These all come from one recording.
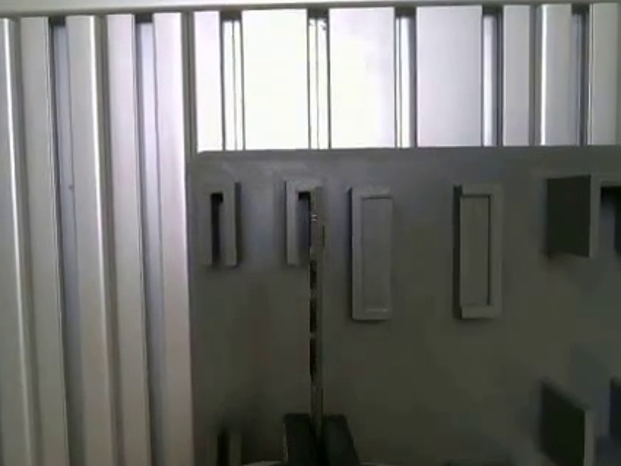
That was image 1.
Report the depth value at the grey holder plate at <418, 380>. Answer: 26.3 cm
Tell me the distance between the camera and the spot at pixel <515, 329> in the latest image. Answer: 26.4 cm
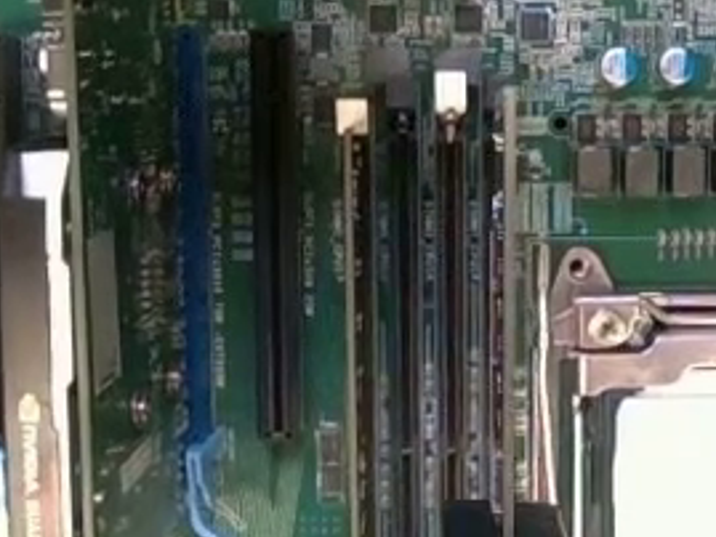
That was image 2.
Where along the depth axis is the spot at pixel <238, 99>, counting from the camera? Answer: 23.4 cm
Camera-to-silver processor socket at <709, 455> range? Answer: 23.1 cm
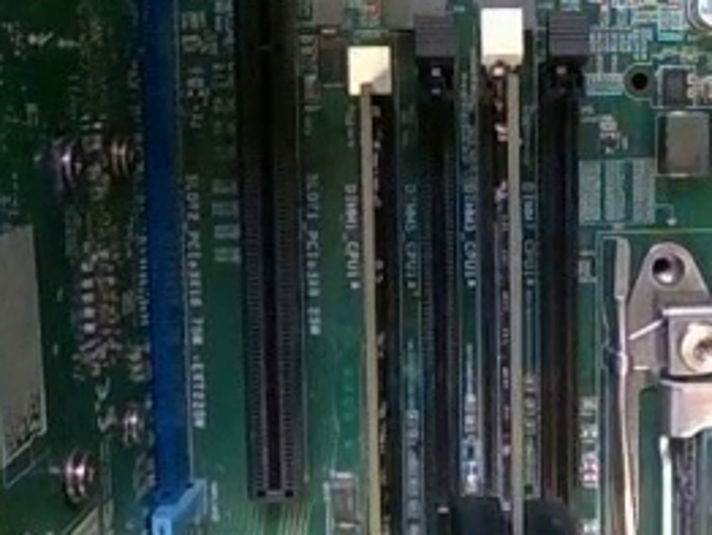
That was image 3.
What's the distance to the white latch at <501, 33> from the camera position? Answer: 16.1 cm
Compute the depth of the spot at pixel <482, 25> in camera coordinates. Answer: 16.2 cm
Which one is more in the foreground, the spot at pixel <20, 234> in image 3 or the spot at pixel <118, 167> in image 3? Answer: The spot at pixel <20, 234> in image 3
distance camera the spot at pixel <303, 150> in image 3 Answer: 18.3 cm
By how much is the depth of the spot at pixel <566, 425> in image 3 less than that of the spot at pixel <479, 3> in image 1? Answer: 8.6 cm
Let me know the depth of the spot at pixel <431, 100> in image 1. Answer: 26.8 cm
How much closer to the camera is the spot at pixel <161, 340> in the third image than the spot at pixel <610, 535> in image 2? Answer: 4.7 cm
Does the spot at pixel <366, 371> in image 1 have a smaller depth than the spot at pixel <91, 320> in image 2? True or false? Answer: False
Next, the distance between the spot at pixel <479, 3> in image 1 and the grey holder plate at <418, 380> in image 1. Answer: 17.4 cm
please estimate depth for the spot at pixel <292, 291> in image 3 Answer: 18.6 cm
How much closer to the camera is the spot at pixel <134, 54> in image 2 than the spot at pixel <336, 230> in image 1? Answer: 6.6 cm
